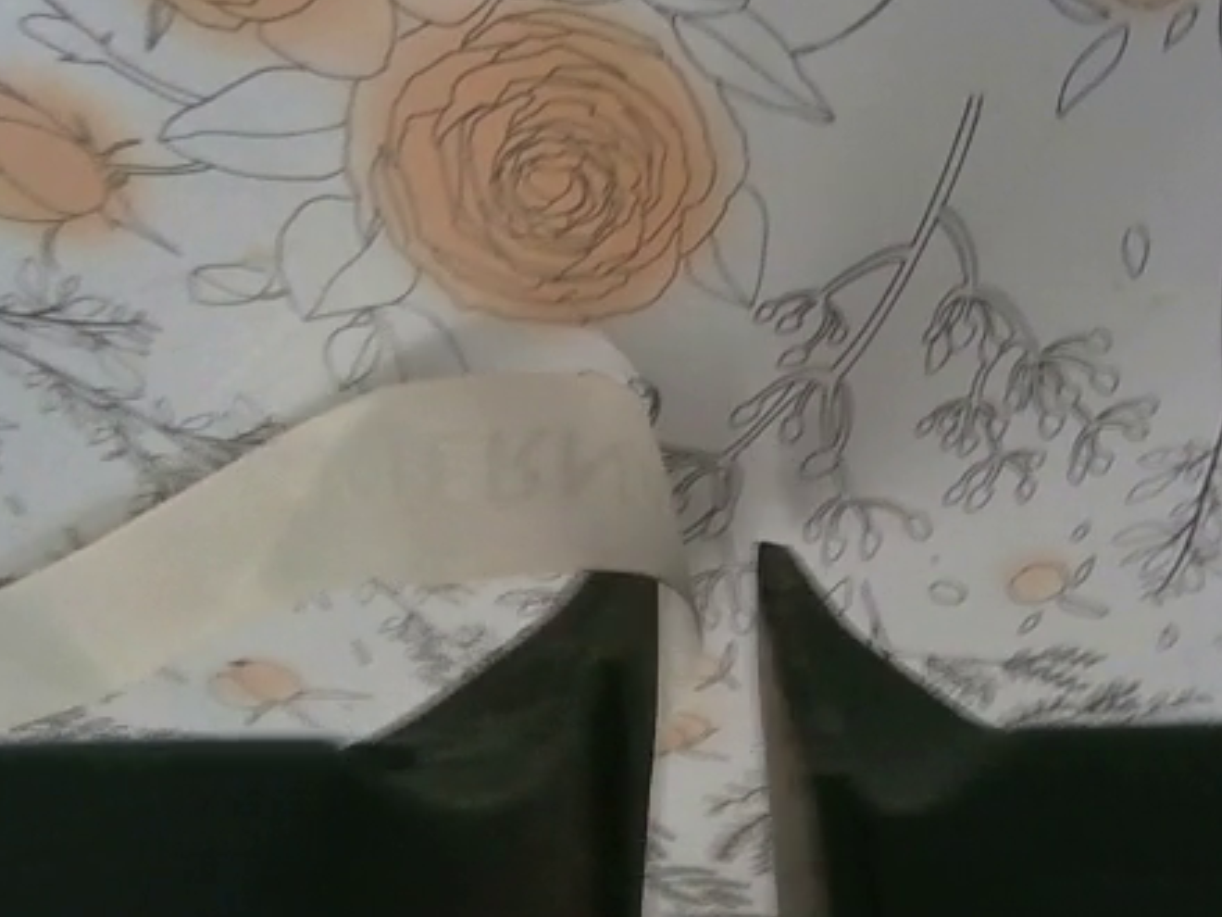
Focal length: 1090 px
Looking at the picture, what's the actual width of the rose @ (542,159) in millimeters? Reply in plain English.
=> Approximately 38 millimeters.
Please compare the cream ribbon and the rose @ (542,159) and say which is nearer to the camera. Reply in plain English.
=> Looks like the rose.
